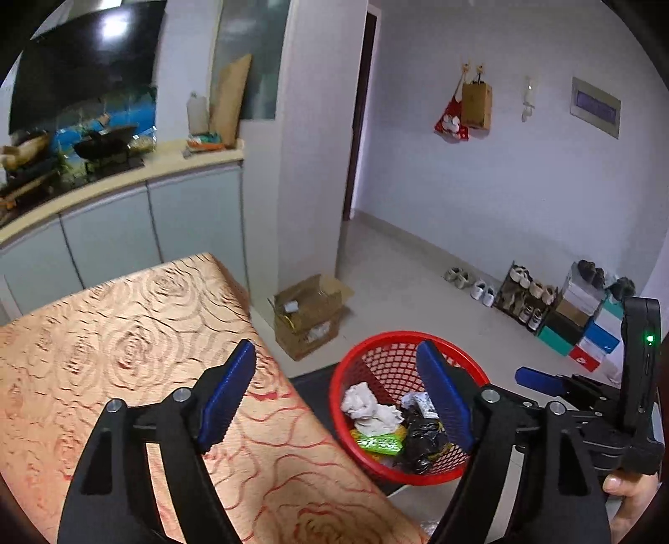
Relative to the camera, the spot at (554, 269) sits at a depth of 1.27 m.
Of the spot at (355, 186) and the spot at (320, 345), the more distant from the viewpoint is the spot at (355, 186).
Straight-line distance, the spot at (320, 345) to the spot at (428, 191): 1.45 m.
The distance from the camera to the spot at (412, 164) is 1.85 m.
The direct distance between the spot at (445, 82) and the spot at (527, 380) works out to 2.00 m.
